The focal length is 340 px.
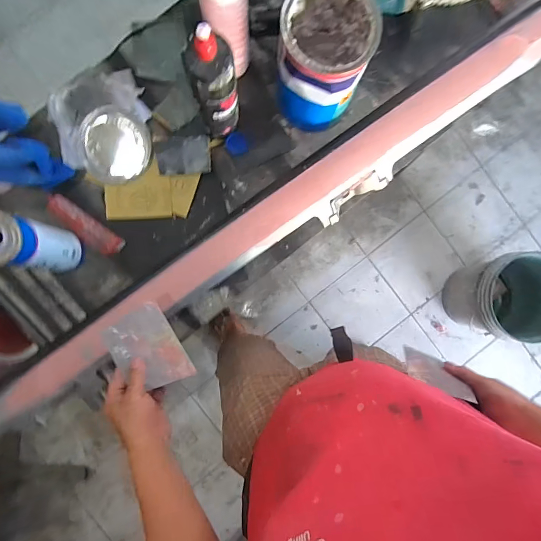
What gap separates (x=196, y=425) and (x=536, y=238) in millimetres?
1641

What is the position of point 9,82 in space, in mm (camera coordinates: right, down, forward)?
(-1075, -764, 1515)

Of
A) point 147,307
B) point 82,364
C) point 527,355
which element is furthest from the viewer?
point 527,355

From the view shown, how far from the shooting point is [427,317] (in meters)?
1.382

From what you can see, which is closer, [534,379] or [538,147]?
[534,379]

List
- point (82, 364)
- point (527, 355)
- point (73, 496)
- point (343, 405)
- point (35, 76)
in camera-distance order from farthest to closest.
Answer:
point (35, 76)
point (527, 355)
point (73, 496)
point (82, 364)
point (343, 405)

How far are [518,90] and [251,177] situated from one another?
1520 mm

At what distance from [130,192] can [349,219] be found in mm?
892

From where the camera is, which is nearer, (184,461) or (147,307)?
(147,307)

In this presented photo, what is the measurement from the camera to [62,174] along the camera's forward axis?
0.766 metres

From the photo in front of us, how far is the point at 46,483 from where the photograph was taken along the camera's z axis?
1224 mm

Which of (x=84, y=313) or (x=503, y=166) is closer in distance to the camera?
(x=84, y=313)

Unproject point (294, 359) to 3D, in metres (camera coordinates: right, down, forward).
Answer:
(0.100, 0.370, 1.372)

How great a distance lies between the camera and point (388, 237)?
1427 millimetres

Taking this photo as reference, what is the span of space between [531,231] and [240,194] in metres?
1.387

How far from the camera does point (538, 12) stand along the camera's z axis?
817 millimetres

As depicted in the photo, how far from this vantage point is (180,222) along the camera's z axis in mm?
764

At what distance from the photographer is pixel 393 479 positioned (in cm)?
24.8

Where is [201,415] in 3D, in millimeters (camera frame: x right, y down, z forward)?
(-273, 579, 1314)

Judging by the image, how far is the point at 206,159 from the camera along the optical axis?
73.9 centimetres

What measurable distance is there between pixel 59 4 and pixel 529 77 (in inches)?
83.53

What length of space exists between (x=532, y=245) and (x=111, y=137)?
1.623 meters

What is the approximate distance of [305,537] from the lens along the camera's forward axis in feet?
0.725
